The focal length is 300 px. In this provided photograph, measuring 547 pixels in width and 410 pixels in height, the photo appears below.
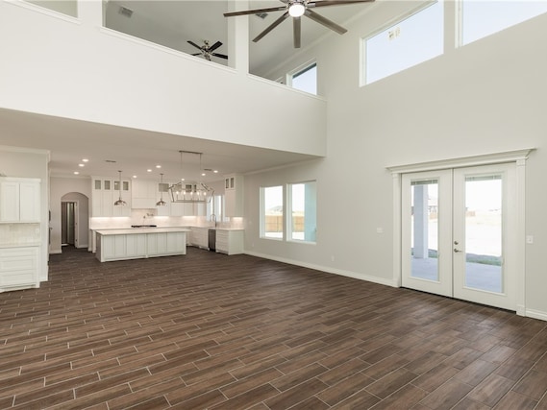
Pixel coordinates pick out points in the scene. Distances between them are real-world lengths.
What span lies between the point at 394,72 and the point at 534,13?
2147mm

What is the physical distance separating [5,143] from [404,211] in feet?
25.9

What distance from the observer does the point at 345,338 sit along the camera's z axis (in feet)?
11.6

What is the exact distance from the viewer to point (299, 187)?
8.48 meters

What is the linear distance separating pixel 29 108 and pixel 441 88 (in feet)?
21.1

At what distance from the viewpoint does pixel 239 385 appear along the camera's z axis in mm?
2541

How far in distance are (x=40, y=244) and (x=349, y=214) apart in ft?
21.3

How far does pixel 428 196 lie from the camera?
5.57m

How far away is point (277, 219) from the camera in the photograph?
30.1ft

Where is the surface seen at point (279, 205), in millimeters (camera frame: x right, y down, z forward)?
(166, 28, 9116)

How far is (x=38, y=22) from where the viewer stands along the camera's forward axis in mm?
3883

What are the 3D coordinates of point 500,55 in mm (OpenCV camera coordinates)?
(3434, -2276, 4662)

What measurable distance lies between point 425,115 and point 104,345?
241 inches

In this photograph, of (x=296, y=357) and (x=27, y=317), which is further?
(x=27, y=317)

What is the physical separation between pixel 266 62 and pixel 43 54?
6136 mm

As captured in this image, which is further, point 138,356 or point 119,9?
point 119,9

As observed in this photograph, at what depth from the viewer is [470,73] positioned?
4.98 meters

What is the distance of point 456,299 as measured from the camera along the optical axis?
5124 millimetres

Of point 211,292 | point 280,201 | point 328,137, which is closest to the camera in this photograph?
point 211,292

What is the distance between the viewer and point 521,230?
4417mm

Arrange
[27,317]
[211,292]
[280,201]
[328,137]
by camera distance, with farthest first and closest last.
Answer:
[280,201] → [328,137] → [211,292] → [27,317]

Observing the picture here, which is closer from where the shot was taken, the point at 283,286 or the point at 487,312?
the point at 487,312

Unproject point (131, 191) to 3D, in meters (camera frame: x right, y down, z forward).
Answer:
(-5.85, -0.55, 11.99)
